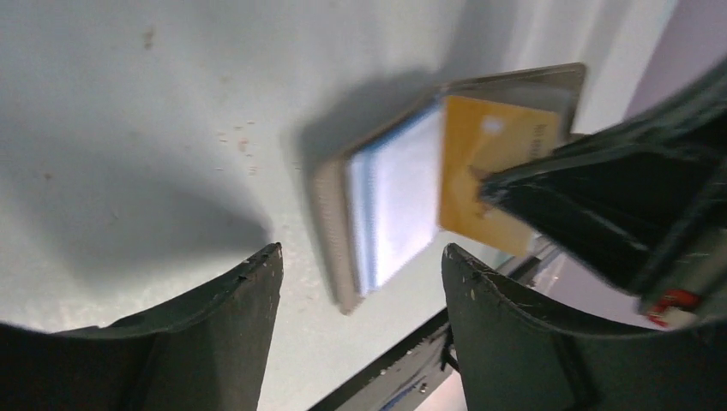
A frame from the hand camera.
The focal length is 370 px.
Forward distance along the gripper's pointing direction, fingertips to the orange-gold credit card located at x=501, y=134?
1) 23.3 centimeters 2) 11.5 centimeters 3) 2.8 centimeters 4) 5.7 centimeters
4
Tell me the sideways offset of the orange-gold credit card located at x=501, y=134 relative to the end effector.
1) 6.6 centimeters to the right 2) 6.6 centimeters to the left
1
